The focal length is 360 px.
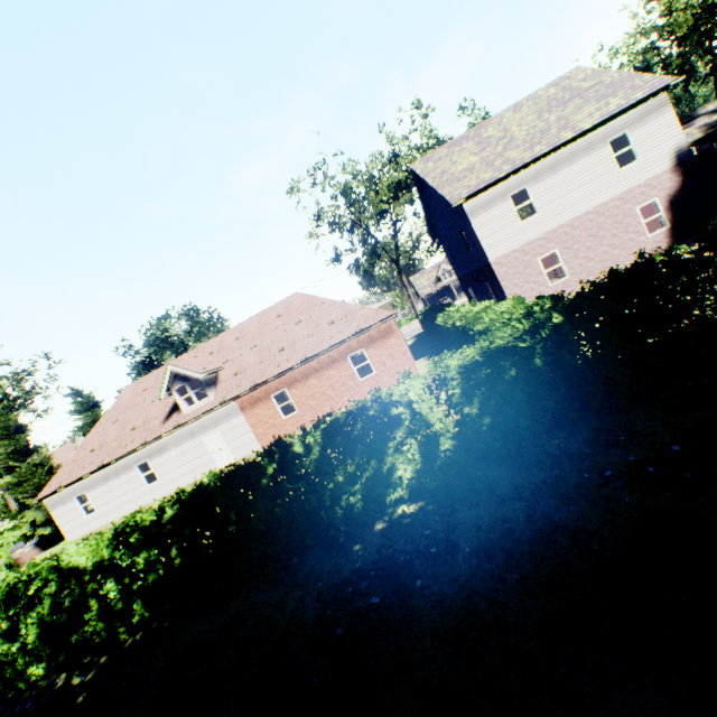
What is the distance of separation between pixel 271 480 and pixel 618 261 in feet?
64.4

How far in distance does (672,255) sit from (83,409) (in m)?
38.6

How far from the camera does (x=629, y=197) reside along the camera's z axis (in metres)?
17.4

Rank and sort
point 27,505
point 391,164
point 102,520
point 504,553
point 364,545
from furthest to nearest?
point 27,505
point 391,164
point 102,520
point 364,545
point 504,553

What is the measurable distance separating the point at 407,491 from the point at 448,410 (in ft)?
5.94

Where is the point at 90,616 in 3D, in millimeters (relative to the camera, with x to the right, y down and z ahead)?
(-5350, 5149, 7148)

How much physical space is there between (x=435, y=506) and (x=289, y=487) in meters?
2.81

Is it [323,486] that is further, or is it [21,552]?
[21,552]

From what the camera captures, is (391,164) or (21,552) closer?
(21,552)

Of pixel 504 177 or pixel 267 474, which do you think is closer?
pixel 267 474

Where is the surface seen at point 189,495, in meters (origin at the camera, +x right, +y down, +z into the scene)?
(-3.41, 2.78, 7.25)

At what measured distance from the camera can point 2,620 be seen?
7.53 metres

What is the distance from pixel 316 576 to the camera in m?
6.44

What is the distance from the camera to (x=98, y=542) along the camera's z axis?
23.2 feet

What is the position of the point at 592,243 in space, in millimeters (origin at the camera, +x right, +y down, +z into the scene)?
(11636, -5721, 17859)

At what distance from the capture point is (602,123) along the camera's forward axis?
16.8 m

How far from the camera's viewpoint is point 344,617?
16.7 feet

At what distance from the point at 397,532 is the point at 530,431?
9.99ft

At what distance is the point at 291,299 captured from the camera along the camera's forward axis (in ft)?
80.4

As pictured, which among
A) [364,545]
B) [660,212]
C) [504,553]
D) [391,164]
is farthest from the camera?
[391,164]

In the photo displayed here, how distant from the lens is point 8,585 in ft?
24.5

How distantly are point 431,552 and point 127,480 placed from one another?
23.5 metres

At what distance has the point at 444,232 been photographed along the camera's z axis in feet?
81.8
